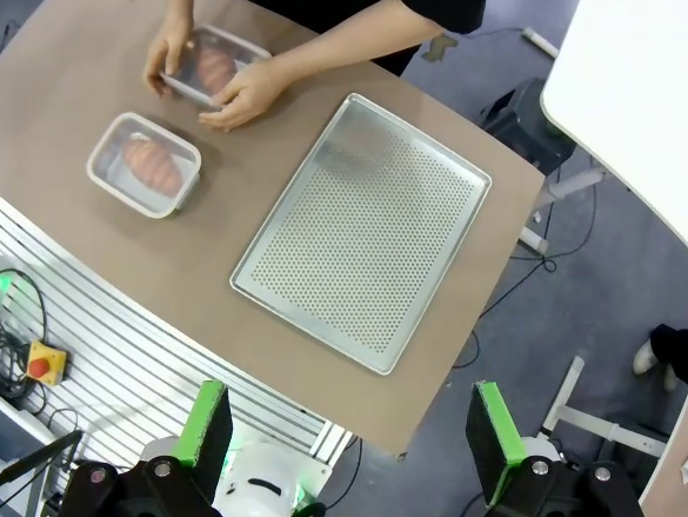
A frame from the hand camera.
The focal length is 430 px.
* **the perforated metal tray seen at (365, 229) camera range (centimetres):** 72
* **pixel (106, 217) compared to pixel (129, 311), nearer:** pixel (106, 217)
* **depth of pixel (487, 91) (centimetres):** 177
